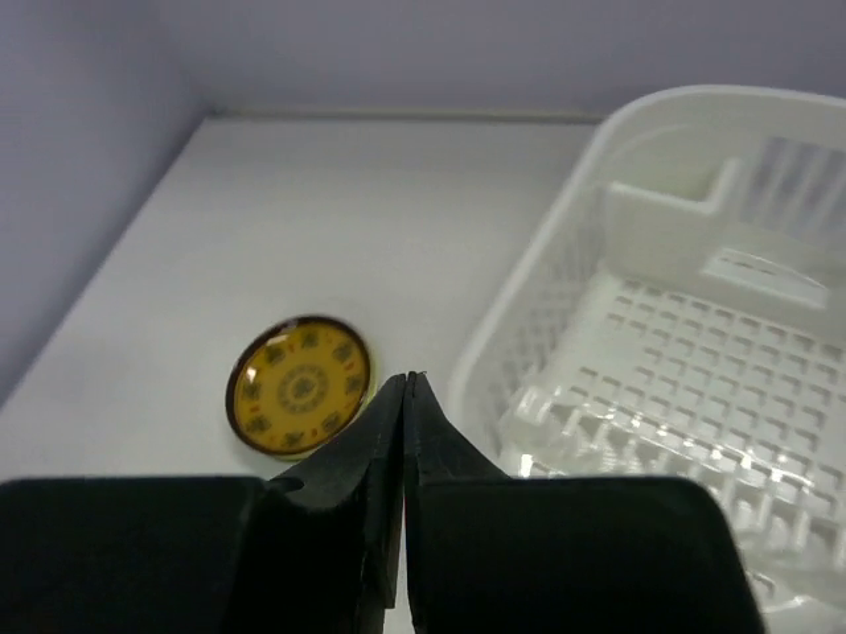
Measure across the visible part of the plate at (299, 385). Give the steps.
Physical span ~ 14.6 cm
Edges: (243, 440), (353, 330)
Span in pixels = sqrt((353 - 243)**2 + (440 - 330)**2) = 156 px
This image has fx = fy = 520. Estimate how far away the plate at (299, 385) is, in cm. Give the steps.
Distance from the camera = focal length * physical span / span in pixels = 520 * 14.6 / 156 = 48.7 cm
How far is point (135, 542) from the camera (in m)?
0.03
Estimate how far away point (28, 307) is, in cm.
65.8
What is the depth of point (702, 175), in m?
0.43
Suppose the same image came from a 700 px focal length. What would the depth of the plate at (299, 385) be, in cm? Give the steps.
Distance from the camera = focal length * physical span / span in pixels = 700 * 14.6 / 156 = 65.5 cm
